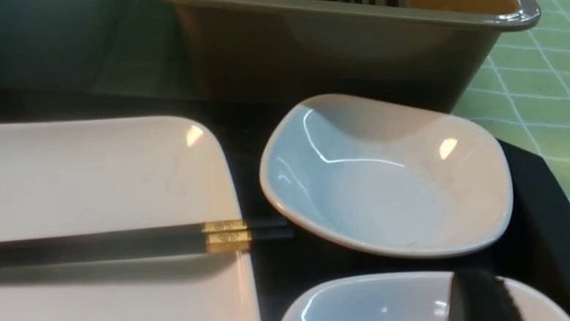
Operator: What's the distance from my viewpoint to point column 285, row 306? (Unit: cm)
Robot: 29.9 cm
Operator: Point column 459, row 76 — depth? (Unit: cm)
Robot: 40.2 cm
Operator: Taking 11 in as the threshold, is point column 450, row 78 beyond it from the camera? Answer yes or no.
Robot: yes
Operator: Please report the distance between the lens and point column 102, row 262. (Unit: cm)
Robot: 31.4 cm
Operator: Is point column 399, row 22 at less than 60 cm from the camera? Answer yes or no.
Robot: yes
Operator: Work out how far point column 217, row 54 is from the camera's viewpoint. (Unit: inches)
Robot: 15.6 in
